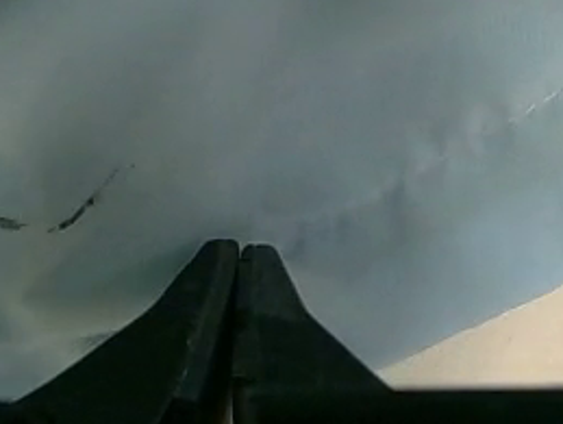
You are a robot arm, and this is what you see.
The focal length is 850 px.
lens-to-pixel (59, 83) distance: 13.2 cm
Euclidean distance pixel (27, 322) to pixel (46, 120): 4.1 cm
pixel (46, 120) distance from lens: 13.6 cm
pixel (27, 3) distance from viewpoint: 12.7 cm
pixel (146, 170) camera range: 14.2 cm
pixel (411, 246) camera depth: 15.2 cm
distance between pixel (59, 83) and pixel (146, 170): 2.1 cm
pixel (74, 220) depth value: 14.6 cm
